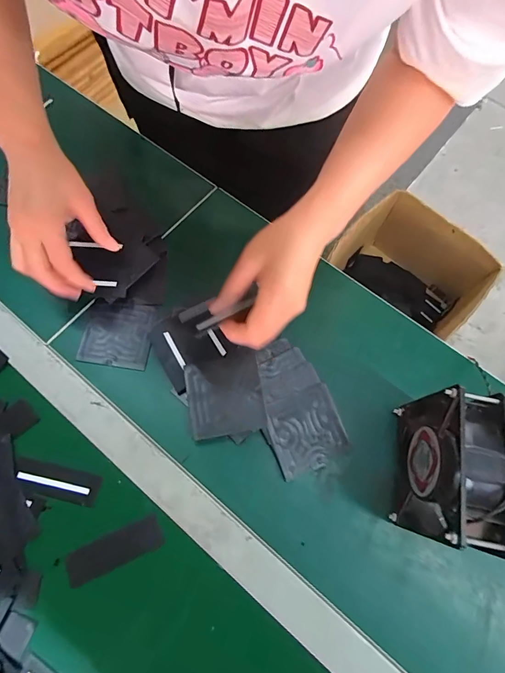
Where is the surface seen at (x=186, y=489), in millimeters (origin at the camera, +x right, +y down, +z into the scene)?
(-68, 156, 362)

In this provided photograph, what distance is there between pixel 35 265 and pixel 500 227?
152.5 cm

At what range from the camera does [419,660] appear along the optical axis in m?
0.316

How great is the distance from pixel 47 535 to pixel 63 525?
17 mm

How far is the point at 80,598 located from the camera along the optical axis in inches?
13.20

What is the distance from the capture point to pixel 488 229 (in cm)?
131.5

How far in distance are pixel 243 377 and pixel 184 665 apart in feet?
0.859

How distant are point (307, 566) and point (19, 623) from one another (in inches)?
10.70

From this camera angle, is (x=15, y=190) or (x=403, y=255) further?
(x=403, y=255)

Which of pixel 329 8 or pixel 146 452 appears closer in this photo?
pixel 329 8

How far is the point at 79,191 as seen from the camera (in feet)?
1.174

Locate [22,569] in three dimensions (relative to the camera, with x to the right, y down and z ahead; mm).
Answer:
(-220, 222, 338)

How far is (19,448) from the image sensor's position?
37.5 cm

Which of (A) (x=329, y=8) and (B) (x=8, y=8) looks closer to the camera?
(A) (x=329, y=8)

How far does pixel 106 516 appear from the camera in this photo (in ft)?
1.175

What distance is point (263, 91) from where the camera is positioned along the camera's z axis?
0.405 m

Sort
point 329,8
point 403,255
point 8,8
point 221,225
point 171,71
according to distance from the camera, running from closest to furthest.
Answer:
point 329,8
point 8,8
point 171,71
point 221,225
point 403,255

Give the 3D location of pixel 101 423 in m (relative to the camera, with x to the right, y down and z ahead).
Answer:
(-0.163, 0.093, 0.381)

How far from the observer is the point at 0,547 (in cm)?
33.9

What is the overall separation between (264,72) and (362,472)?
1.257 ft

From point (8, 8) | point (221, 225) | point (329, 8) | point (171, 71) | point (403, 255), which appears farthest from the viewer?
point (403, 255)

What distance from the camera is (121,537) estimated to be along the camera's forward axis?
0.353 m

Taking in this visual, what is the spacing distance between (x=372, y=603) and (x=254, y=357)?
0.850 ft
